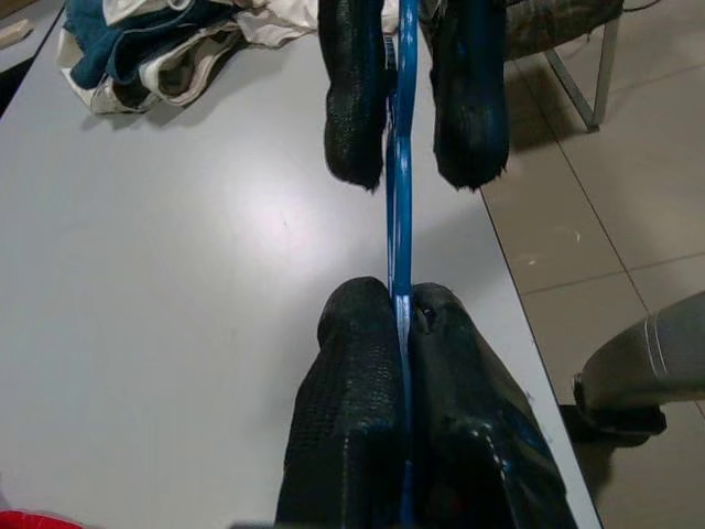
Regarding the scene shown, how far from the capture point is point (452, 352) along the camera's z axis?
6.8 centimetres

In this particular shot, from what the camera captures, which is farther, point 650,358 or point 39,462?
point 650,358

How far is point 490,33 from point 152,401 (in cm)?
32.6

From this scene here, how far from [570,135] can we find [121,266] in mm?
1160

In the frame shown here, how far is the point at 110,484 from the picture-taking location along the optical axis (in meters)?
0.31

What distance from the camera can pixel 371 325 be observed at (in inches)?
2.87

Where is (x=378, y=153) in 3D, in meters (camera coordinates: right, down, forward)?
(0.005, -0.027, 0.109)

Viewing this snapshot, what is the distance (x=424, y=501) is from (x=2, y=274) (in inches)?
22.95

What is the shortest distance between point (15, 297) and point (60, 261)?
56 mm

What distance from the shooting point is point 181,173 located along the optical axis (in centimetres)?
46.7

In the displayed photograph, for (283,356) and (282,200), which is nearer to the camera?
(283,356)

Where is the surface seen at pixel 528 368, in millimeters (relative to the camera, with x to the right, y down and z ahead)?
(96, 58, 253)

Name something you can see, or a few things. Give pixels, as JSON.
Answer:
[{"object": "blue wire", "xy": [399, 222]}]

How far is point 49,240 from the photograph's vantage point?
0.49m

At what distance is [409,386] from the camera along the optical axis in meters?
0.07

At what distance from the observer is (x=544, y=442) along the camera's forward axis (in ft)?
0.20

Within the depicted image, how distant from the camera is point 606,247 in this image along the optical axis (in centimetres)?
100.2

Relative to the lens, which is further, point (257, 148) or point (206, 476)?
point (257, 148)
